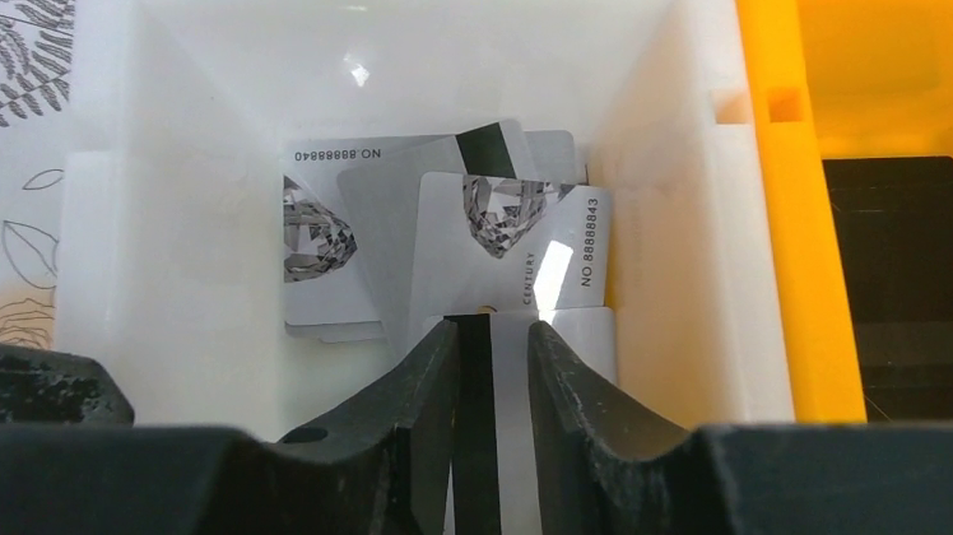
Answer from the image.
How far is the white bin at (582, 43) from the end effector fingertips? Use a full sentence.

The white bin at (582, 43) sits 8 centimeters from the gripper's fingertips.

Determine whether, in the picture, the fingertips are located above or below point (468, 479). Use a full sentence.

In the picture, the fingertips are above point (468, 479).

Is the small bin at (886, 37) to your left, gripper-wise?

no

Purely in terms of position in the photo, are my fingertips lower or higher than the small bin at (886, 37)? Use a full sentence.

In the photo, the fingertips appear lower than the small bin at (886, 37).

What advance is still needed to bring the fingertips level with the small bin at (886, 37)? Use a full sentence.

The along-axis distance from the fingertips to the small bin at (886, 37) works out to 4 centimeters.

